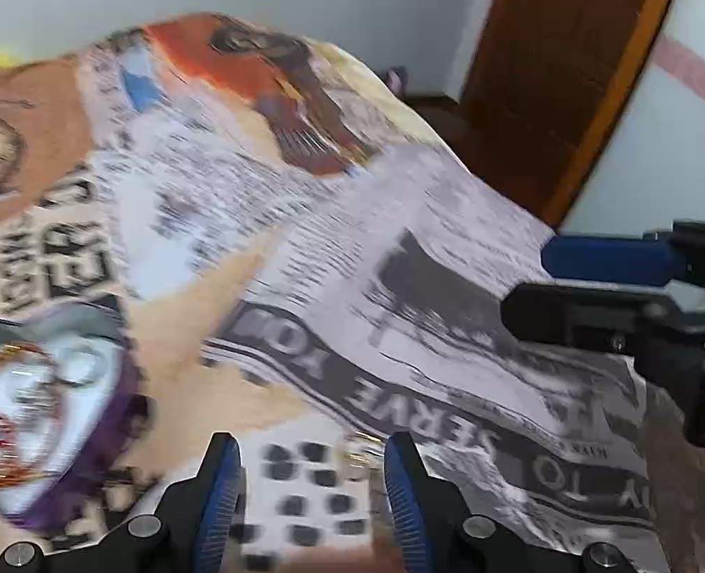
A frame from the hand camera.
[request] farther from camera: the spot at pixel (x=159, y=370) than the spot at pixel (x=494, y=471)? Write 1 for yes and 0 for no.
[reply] 1
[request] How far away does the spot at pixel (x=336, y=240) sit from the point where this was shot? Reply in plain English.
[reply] The camera's distance to the spot at pixel (x=336, y=240) comes out to 23.1 cm.
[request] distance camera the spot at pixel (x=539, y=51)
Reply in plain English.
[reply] The z-distance from the camera to the spot at pixel (x=539, y=51) is 159.5 cm.
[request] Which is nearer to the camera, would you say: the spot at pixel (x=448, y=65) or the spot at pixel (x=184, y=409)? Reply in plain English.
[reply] When the spot at pixel (x=448, y=65) and the spot at pixel (x=184, y=409) are compared by distance to the camera, the closer is the spot at pixel (x=184, y=409).
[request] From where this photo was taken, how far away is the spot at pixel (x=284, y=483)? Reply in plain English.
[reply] The spot at pixel (x=284, y=483) has a depth from the camera of 13.4 cm.
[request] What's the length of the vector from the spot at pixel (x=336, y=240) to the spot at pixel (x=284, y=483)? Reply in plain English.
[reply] Between the spot at pixel (x=336, y=240) and the spot at pixel (x=284, y=483), the distance is 13.4 cm.
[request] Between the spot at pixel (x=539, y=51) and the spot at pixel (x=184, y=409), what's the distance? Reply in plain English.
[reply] The spot at pixel (x=539, y=51) and the spot at pixel (x=184, y=409) are 203.3 cm apart.
